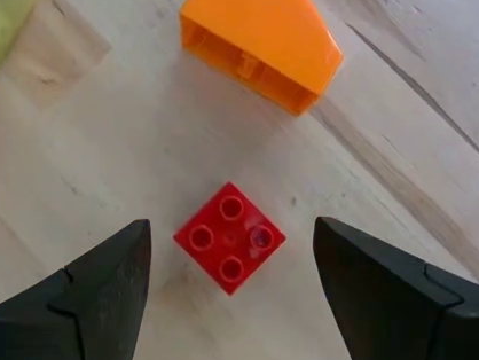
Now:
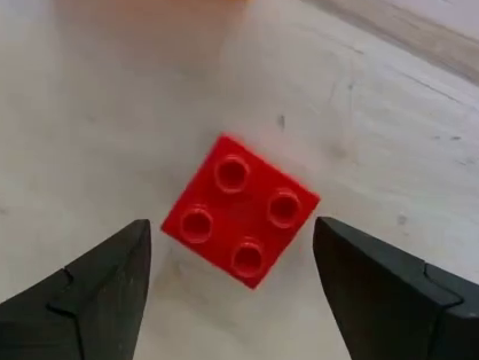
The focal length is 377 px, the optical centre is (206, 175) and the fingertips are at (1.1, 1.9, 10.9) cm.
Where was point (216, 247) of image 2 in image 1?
[210, 256]
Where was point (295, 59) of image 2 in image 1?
[314, 165]
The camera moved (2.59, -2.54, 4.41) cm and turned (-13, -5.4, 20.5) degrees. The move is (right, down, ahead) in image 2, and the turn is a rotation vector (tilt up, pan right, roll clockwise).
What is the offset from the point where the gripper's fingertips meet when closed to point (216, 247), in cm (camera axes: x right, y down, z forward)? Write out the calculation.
Match in image 1: (210, 256)
Lens distortion: small
Without the rotation = (210, 256) rotated by (13, 5.4, -20.5) degrees = (257, 159)
Parallax in y = 159 - 247 = -88 px
Pixels from centre = 159 - 175 = -16 px
Depth = (focal length × move down - pixels from centre × move ahead) / parallax = (377 × (-2.54) - (-16) × 4.41) / (-88) = (-957.58 - (-70.56)) / (-88) = -887.02 / (-88) = 10.1 cm
Right of the camera = (x - centre x) × depth / focal length = (216 - 206) × 10.1 / 377 = 0.3 cm
Down from the camera = (y - centre y) × depth / focal length = (247 - 175) × 10.1 / 377 = 1.9 cm
Offset = (right, down, depth) - fingertips = (0.3, 1.9, 10.1) - (1.1, 1.9, 10.9) = (-0.8, 0.0, -0.8) cm
If I closed now, would that point be between the fingertips? yes
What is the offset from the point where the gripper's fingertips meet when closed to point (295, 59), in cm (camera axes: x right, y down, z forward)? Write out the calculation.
Match in image 1: (314, 165)
Lens distortion: small
Without the rotation = (314, 165) rotated by (13, 5.4, -20.5) degrees = (332, 30)
Parallax in x = 332 - 295 = 37 px
Pixels from centre = 332 - 206 = 126 px
Depth = (focal length × move right - pixels from centre × move ahead) / parallax = (377 × 2.59 - 126 × 4.41) / 37 = (976.43 - 555.66) / 37 = 420.77 / 37 = 11.4 cm
Right of the camera = (x - centre x) × depth / focal length = (295 - 206) × 11.4 / 377 = 2.7 cm
Down from the camera = (y - centre y) × depth / focal length = (59 - 175) × 11.4 / 377 = -3.5 cm
Offset = (right, down, depth) - fingertips = (2.7, -3.5, 11.4) - (1.1, 1.9, 10.9) = (1.6, -5.4, 0.5) cm
If I closed now, would that point be between the fingertips? no
